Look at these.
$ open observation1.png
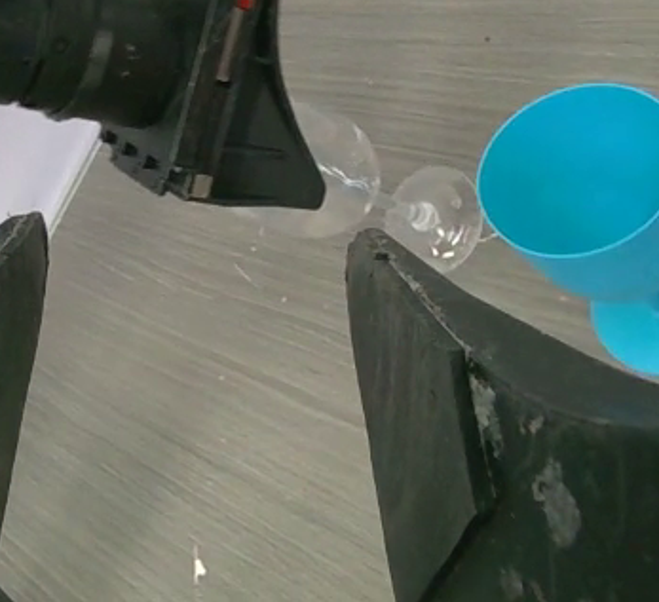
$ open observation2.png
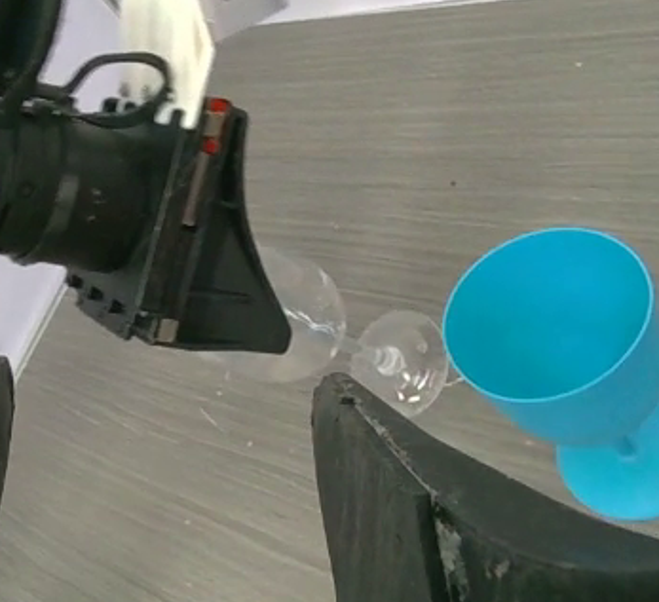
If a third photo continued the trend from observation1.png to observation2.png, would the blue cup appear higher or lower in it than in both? Lower.
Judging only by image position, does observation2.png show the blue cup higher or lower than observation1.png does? Lower.
